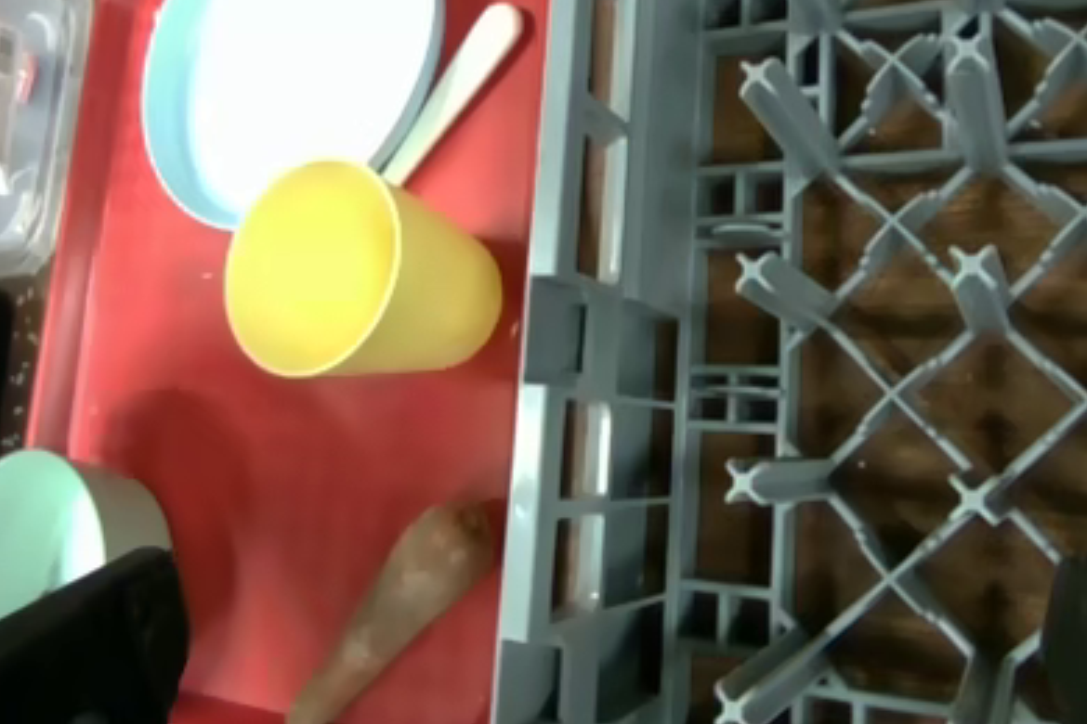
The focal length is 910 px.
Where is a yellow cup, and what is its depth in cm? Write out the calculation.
Location: (360, 279)
Endpoints: (228, 273), (492, 261)
Apparent span = sqrt((492 - 228)**2 + (273 - 261)**2) = 264 px
Actual span ~ 9.4 cm
Distance = focal length * actual span / apparent span = 910 * 9.4 / 264 = 32.4 cm
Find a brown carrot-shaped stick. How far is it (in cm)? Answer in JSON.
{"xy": [441, 558], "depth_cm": 32.2}
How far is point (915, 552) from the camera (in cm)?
26.0
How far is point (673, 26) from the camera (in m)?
0.32
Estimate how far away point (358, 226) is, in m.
0.33
